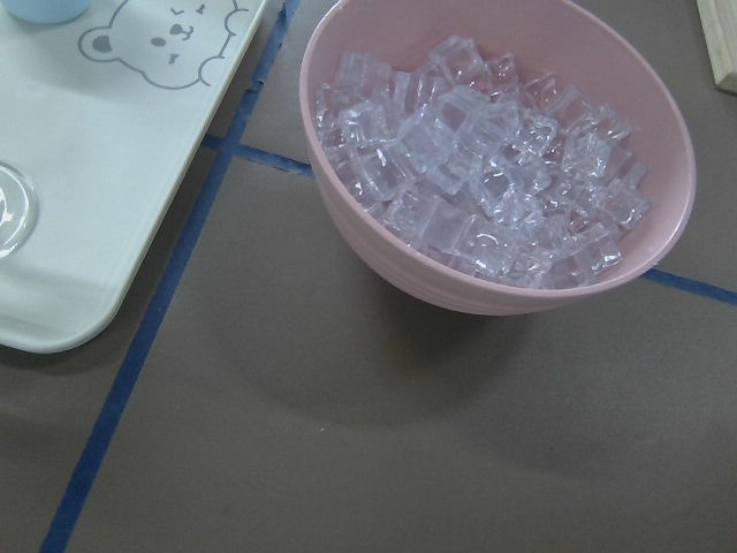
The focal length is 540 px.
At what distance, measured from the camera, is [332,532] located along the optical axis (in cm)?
25.6

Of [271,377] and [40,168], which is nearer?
[271,377]

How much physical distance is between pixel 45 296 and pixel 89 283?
0.022m

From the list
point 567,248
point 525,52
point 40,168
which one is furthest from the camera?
point 525,52

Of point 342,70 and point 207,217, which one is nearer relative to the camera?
point 342,70

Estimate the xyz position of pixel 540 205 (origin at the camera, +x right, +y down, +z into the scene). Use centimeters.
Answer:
(9.4, -4.1, 29.4)

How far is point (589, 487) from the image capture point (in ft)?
0.947

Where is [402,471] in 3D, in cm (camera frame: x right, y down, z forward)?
(1.7, 9.8, 27.4)

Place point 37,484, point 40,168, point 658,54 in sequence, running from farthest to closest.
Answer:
point 658,54 → point 40,168 → point 37,484

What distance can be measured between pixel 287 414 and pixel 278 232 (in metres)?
0.107

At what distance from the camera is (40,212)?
0.296 meters

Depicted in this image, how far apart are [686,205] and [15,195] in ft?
1.164

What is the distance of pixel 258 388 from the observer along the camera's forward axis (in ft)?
0.913

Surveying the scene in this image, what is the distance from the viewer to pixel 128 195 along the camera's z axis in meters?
0.309

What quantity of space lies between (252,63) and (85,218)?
156 mm

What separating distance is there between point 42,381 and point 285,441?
0.399 ft

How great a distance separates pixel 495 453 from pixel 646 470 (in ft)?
0.292

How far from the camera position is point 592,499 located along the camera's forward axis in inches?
11.27

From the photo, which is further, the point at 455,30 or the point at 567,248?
the point at 455,30

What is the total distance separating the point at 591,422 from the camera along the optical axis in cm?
30.5

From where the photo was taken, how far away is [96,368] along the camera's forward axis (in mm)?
268

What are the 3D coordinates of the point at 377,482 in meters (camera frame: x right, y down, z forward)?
(0.004, 0.102, 0.270)

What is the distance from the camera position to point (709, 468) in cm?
30.6
